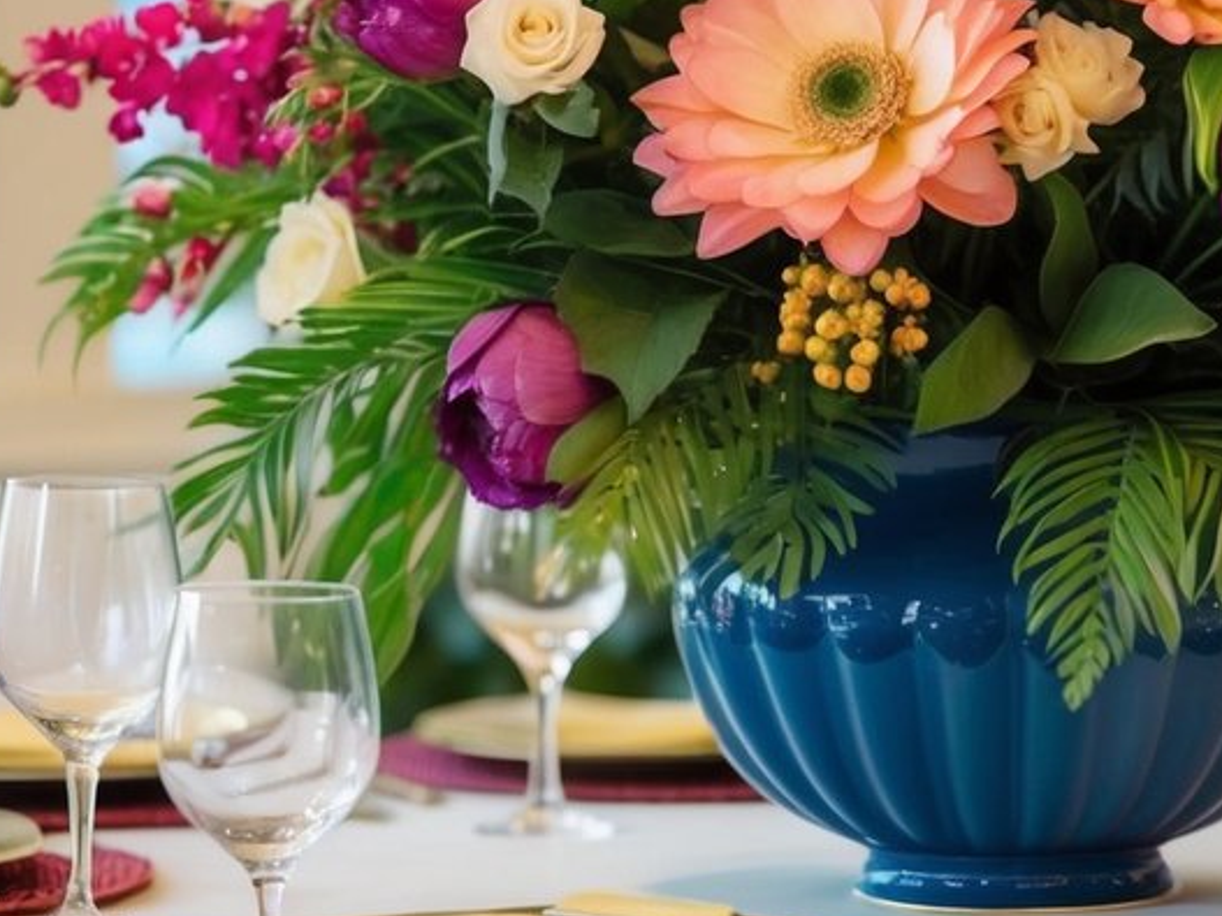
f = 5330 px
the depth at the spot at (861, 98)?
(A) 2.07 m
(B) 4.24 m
(A) 2.07 m
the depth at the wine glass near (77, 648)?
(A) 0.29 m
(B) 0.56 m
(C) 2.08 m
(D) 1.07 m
(C) 2.08 m
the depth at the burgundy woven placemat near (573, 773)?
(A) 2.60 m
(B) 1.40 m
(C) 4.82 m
(A) 2.60 m
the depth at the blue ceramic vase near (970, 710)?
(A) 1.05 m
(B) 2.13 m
(B) 2.13 m
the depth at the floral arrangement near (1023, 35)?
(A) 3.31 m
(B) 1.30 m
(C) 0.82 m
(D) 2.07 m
(D) 2.07 m
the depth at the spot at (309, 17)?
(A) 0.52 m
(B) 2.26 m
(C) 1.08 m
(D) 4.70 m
(B) 2.26 m
